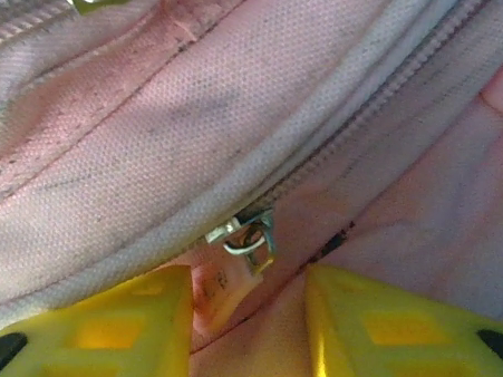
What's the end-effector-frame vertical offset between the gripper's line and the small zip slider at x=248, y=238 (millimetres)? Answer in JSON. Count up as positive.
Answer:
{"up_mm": 13}
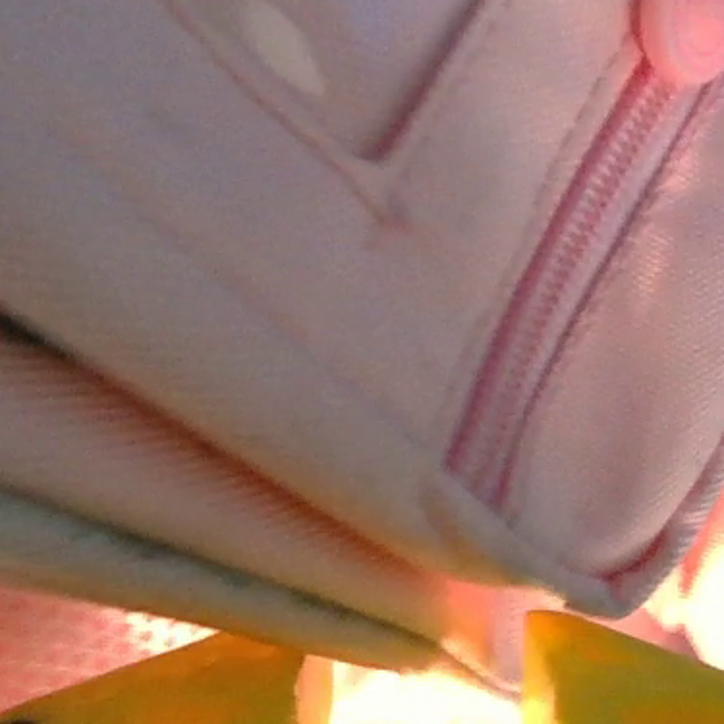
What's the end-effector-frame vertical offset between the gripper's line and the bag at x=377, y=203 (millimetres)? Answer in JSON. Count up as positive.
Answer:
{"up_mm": 55}
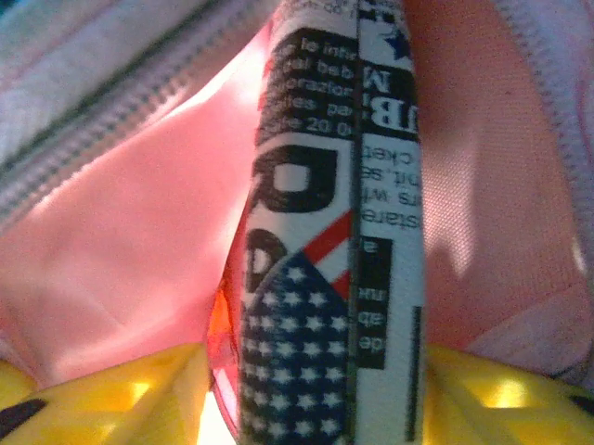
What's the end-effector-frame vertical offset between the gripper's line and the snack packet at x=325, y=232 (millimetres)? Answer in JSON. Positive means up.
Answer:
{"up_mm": 43}
